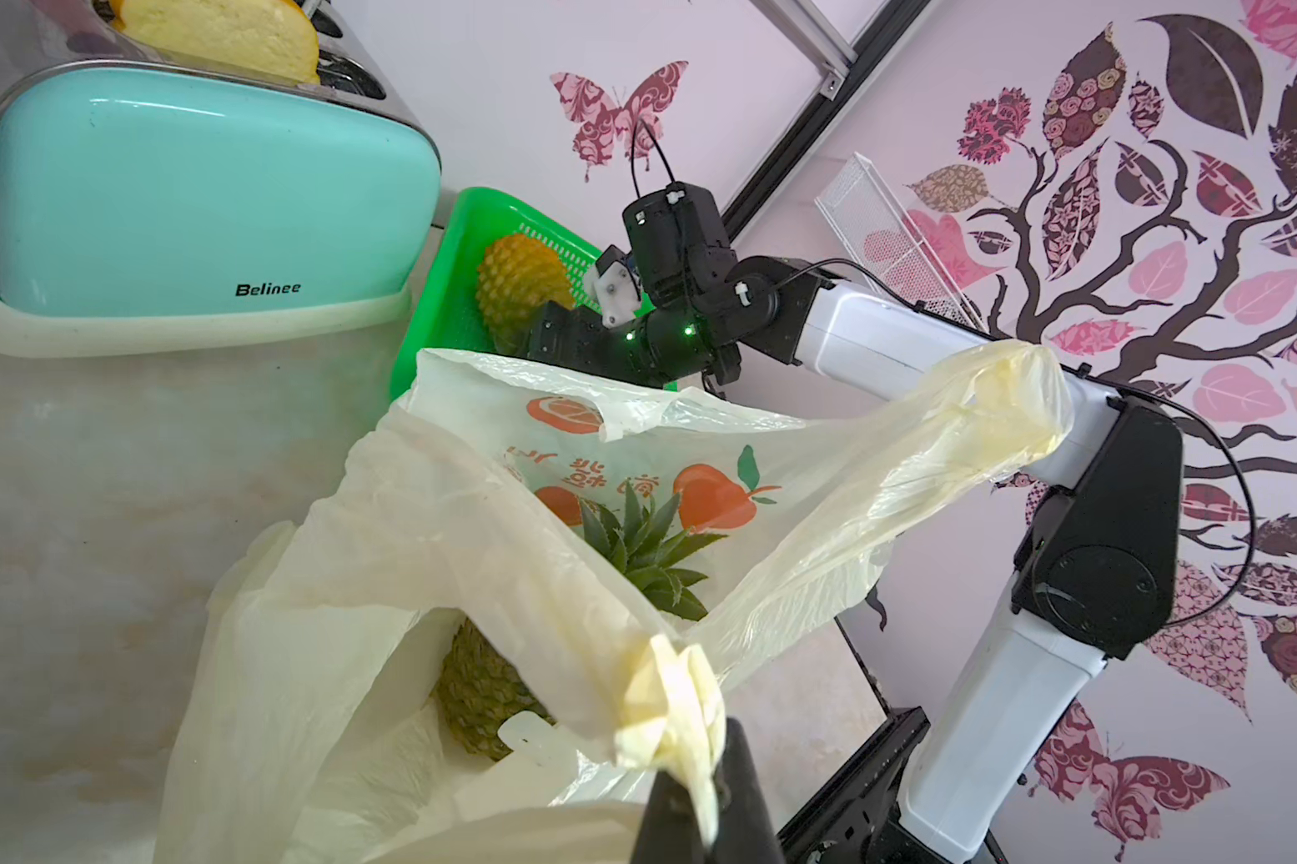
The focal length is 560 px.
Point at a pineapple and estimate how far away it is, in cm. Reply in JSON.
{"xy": [520, 270], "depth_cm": 57.4}
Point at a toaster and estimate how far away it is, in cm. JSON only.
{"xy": [148, 201], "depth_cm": 31.9}
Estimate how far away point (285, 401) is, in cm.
43.4
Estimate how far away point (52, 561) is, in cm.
30.3
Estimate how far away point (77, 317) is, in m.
0.342
